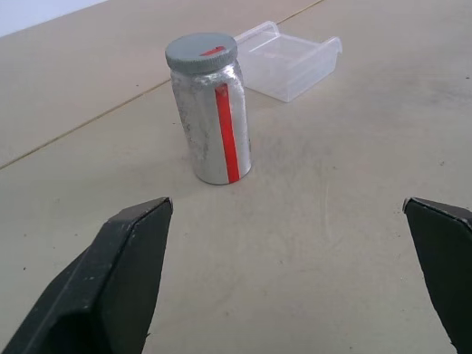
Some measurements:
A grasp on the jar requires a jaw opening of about 5 centimetres.
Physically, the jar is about 12 centimetres in length.
